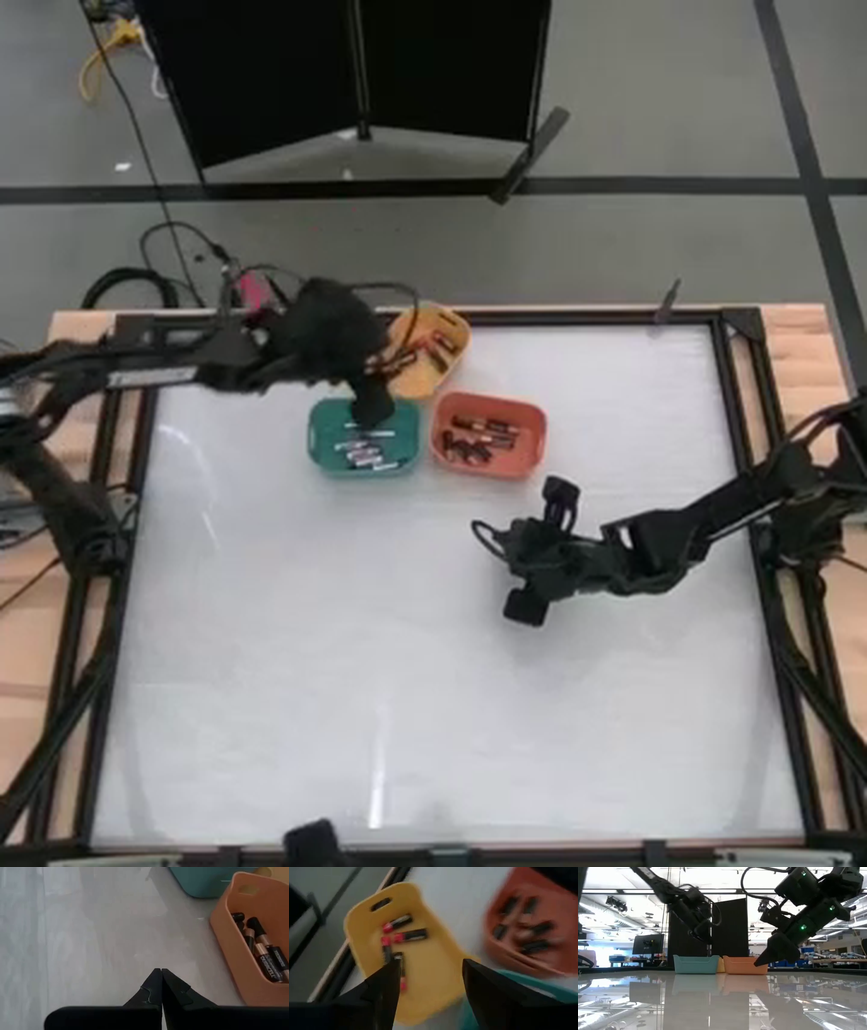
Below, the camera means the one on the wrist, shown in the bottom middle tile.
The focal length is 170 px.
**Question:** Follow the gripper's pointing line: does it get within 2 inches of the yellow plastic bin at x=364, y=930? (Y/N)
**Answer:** N.

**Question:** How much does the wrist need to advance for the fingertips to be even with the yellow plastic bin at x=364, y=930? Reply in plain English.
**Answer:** The approach-axis offset between the TCP and the yellow plastic bin at x=364, y=930 is 5 inches.

